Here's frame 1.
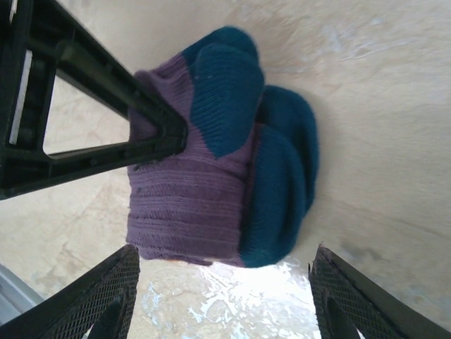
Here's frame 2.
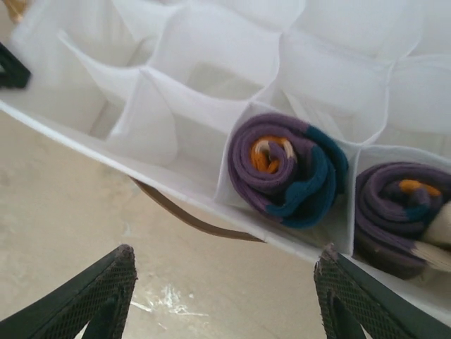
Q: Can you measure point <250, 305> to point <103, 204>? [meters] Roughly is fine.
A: Just about 0.16 m.
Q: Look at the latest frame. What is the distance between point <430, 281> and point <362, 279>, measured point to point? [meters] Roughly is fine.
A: Estimated: 0.18 m.
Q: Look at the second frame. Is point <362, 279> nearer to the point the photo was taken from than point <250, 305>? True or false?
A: True.
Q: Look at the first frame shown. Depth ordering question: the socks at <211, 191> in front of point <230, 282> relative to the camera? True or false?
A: True.
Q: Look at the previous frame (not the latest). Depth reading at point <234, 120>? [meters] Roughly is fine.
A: Roughly 0.12 m from the viewpoint.
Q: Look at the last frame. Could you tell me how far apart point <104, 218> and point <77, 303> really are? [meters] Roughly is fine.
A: About 0.21 m, straight-line.
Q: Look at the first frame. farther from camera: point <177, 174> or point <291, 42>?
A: Point <291, 42> is the more distant one.
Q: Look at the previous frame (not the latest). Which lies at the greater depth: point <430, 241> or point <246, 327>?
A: Point <246, 327>, by depth.
